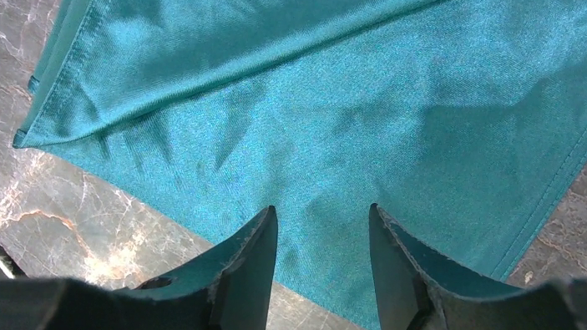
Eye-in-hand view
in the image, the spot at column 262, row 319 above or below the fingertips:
below
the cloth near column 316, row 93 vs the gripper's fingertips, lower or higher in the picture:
higher
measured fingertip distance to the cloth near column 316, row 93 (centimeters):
5.9
